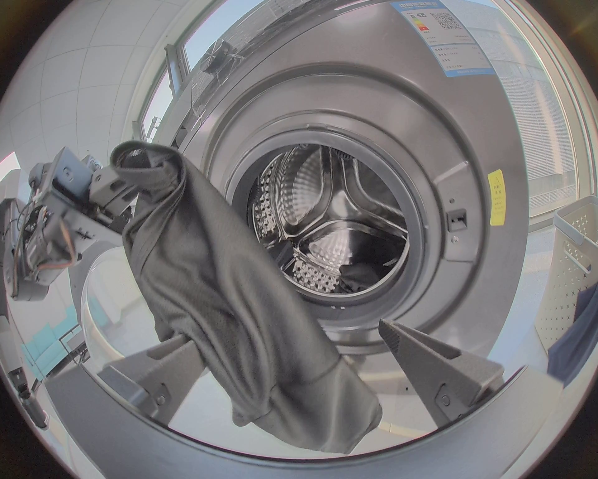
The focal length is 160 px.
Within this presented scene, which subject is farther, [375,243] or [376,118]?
[375,243]

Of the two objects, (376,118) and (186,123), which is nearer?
(376,118)

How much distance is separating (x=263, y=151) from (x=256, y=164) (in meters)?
0.028

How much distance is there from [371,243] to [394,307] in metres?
0.311

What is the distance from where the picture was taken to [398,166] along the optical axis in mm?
133

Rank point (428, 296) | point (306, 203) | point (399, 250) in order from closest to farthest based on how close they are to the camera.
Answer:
1. point (428, 296)
2. point (399, 250)
3. point (306, 203)

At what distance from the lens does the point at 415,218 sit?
5.64 inches

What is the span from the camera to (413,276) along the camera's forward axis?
16.5 centimetres

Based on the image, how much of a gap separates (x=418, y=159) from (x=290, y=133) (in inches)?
5.48

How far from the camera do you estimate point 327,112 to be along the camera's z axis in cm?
14.4

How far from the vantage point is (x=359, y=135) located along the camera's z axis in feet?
0.453

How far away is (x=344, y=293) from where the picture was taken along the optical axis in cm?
35.2

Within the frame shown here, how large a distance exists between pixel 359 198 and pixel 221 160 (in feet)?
1.150

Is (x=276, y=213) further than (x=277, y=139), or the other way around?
(x=276, y=213)

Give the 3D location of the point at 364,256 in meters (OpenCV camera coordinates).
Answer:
(0.211, 0.057, 0.504)

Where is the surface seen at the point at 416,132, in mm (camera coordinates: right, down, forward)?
(110, -101, 113)

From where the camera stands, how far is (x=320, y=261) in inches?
22.30

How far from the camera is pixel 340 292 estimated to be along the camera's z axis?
36.1cm

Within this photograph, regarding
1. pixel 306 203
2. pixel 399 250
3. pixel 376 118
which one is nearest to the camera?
pixel 376 118

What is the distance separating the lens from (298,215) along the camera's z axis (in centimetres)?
55.9

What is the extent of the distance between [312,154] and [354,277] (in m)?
0.379

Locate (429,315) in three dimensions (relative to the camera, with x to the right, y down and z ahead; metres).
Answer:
(0.178, 0.105, 0.171)

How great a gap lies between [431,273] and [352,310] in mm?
155
